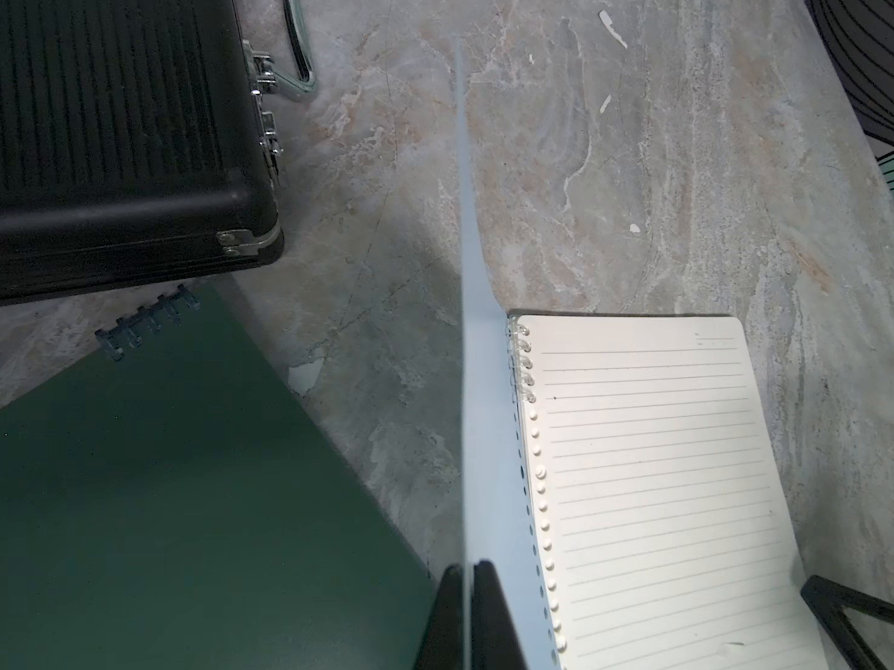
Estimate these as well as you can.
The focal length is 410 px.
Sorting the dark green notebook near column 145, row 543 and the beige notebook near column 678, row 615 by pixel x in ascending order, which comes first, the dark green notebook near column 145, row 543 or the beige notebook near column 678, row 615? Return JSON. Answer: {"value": "the dark green notebook"}
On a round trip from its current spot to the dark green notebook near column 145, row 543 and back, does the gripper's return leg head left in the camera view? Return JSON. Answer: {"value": "no"}
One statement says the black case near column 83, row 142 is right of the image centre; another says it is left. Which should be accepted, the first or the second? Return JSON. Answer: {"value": "the second"}
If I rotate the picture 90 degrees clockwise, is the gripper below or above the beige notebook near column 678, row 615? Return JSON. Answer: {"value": "above"}
